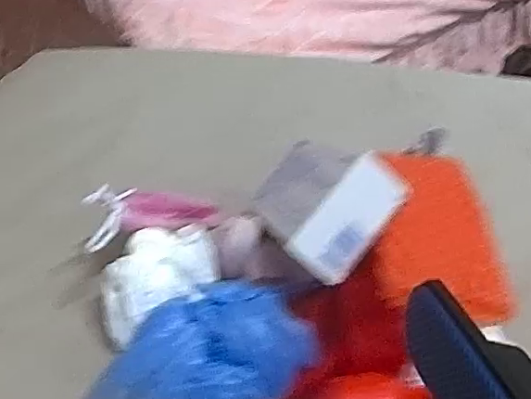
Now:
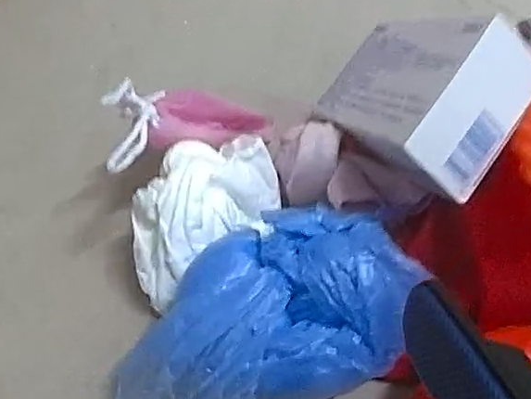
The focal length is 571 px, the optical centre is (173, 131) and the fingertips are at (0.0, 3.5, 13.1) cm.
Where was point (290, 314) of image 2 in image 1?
[208, 355]
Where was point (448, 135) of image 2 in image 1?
[322, 238]
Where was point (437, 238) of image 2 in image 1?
[325, 306]
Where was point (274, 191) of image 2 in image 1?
[212, 267]
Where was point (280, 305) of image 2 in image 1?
[200, 348]
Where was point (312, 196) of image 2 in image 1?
[237, 272]
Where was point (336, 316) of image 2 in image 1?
[240, 358]
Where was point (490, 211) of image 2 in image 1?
[360, 290]
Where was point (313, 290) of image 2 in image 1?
[225, 340]
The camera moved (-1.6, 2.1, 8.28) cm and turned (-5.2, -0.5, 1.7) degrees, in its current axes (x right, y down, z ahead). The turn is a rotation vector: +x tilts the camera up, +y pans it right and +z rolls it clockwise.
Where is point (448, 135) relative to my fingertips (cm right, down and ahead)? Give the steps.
Same point in image 1: (322, 238)
Lens distortion: too large to triangulate
Estimated depth ≈ 16.1 cm
Right of the camera ≈ 8.5 cm
Down from the camera ≈ 0.1 cm
Offset = (right, down, depth) - fingertips = (8.5, 0.1, 16.1) - (0.0, 3.5, 13.1) = (8.5, -3.4, 3.0) cm
Between the fingers? no
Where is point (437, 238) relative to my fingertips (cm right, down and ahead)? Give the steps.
Same point in image 1: (325, 306)
Lens distortion: too large to triangulate
Estimated depth ≈ 18.8 cm
Right of the camera ≈ 9.5 cm
Down from the camera ≈ 3.8 cm
Offset = (right, down, depth) - fingertips = (9.5, 3.8, 18.8) - (0.0, 3.5, 13.1) = (9.5, 0.3, 5.7) cm
Between the fingers? no
